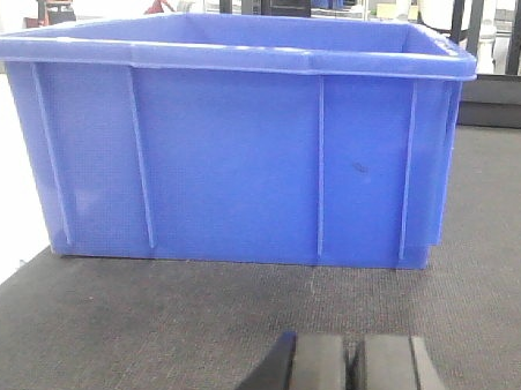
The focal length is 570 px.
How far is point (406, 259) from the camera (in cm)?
47.5
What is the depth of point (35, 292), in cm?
41.8
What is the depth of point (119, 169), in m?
0.43
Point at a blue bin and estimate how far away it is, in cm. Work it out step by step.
Pixel: (238, 151)
Edge pixels: (22, 129), (453, 147)
Size in pixels = √((453 − 22)² + (147 − 129)²) = 431 px
Real size ≈ 31.8 cm
Distance = focal length × real size / size in pixels = 570 × 31.8 / 431 = 42.1 cm
